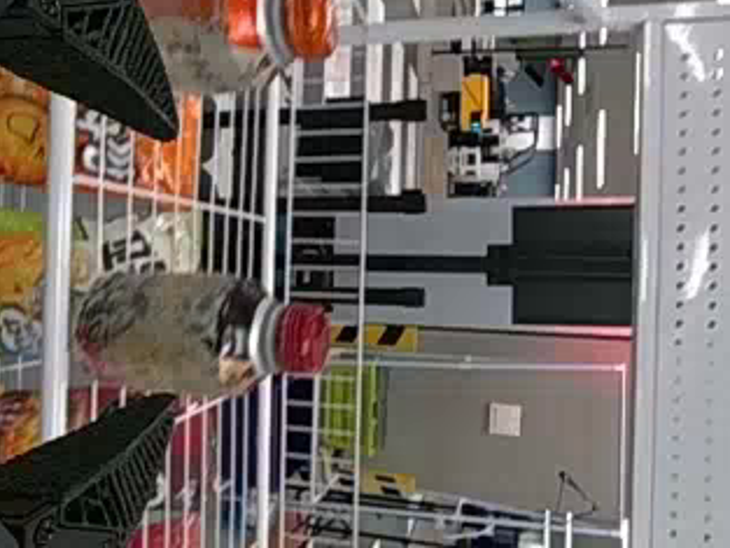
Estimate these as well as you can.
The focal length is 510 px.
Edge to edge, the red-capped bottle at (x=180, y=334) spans 0.065 meters.
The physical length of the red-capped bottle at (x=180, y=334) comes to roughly 0.132 meters.
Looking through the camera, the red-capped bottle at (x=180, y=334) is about 0.245 meters away.
